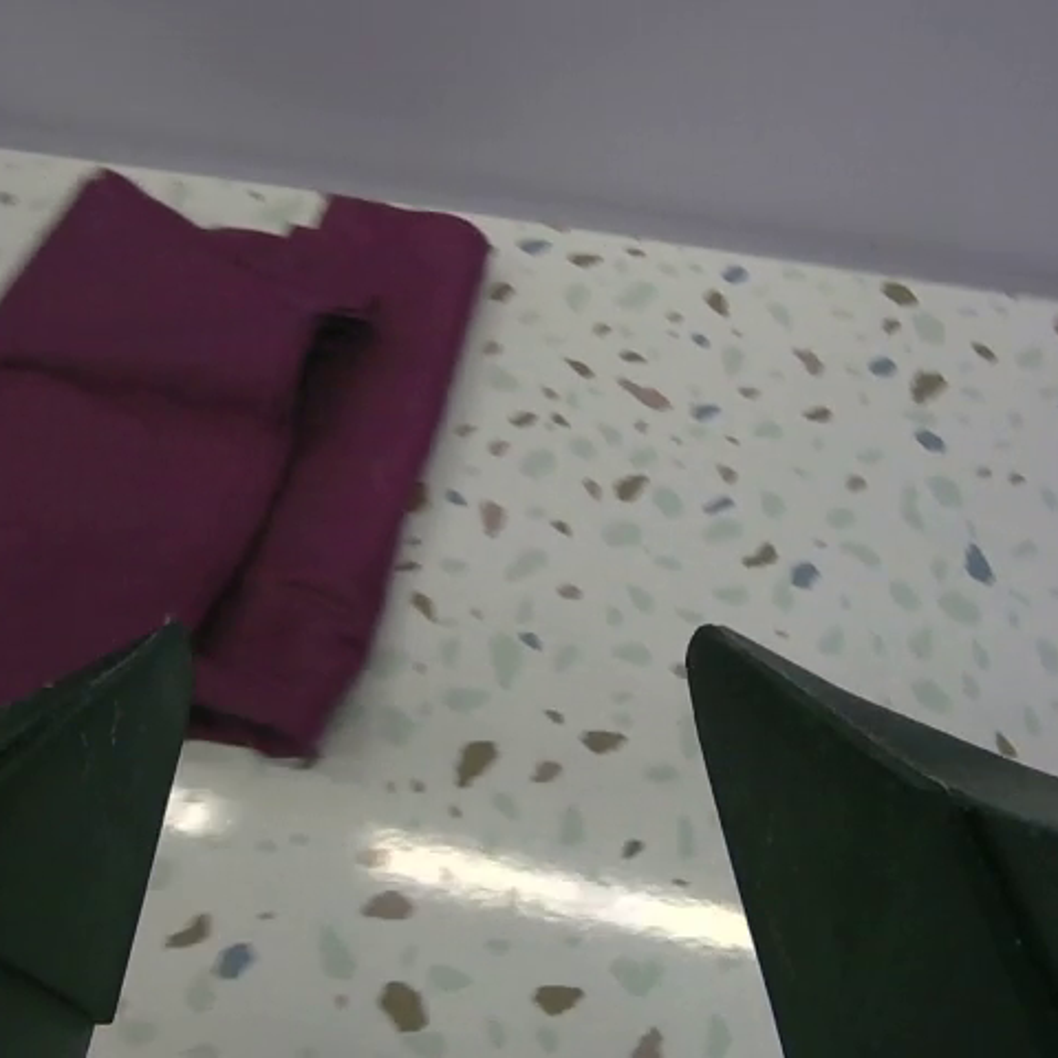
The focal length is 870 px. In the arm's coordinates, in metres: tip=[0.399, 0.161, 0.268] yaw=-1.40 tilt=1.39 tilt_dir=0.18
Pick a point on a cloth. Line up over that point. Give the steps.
Cloth: pixel (188, 417)
Spot straight below the gripper: (457, 876)
Gap right in the image ≈ -0.132 m
Gap up in the image ≈ 0.205 m
Image right, in the arm's axes = (cos(yaw), sin(yaw)) = (cos(-1.40), sin(-1.40)) = (0.170, -0.985)
Image up, in the arm's axes = (-sin(yaw), cos(yaw)) = (0.985, 0.170)
Move = gap right · image right + gap up · image up = -0.132 · (0.170, -0.985) + 0.205 · (0.985, 0.170) = (0.179, 0.165) m
New position = tip + move = (0.399, 0.161) + (0.179, 0.165) = (0.578, 0.326) m
Distance to move = √(0.179² + 0.165²) = 0.243 m
Lined up before the move (within 0.02 m)? 0.243 ≥ 0.02, so no
